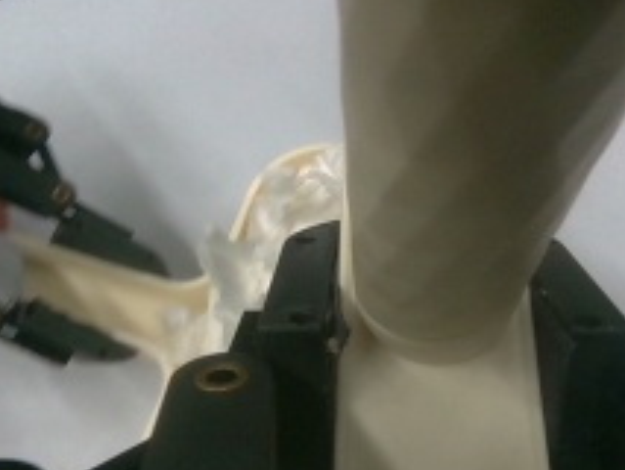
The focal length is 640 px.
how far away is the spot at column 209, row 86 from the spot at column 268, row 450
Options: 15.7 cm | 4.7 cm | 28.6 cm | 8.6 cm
28.6 cm
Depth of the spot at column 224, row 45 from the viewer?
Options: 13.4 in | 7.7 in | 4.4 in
13.4 in
